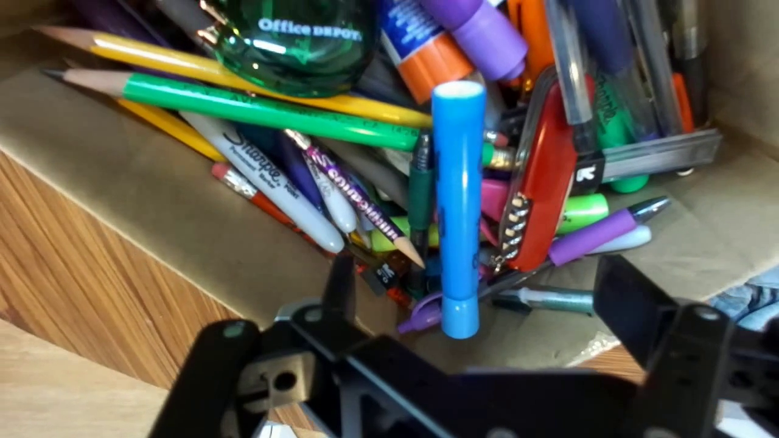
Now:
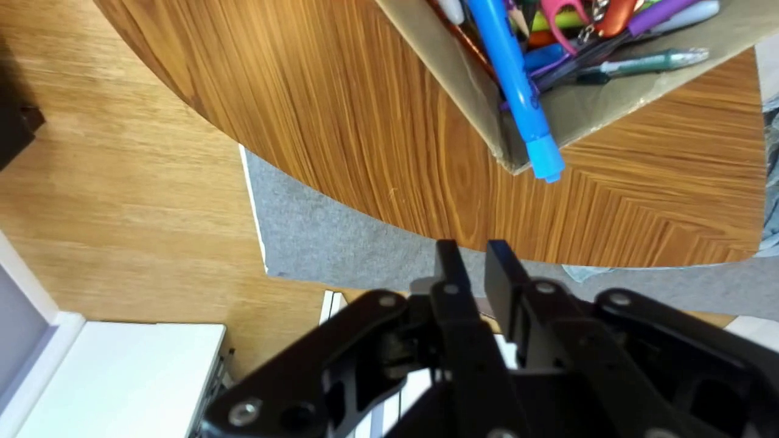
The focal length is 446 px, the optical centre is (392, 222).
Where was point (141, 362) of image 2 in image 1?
out of view
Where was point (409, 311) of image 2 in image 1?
on the gripper
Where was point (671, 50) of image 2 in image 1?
hidden
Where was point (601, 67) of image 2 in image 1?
[519, 293]
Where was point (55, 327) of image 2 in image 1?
out of view
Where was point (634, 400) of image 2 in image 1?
on the gripper
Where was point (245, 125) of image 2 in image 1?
[88, 334]
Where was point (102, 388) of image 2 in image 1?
out of view
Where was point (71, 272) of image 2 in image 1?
out of view
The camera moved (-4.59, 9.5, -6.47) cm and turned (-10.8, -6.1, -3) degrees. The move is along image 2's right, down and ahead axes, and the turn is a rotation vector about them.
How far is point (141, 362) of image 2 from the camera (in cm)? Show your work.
Same point in image 1: out of view, so can't triangulate
Depth by eye ≈ 240.2 cm
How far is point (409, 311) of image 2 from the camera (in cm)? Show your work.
Same point in image 1: it moves with the camera, so can't triangulate
Depth by eye ≈ 12.3 cm
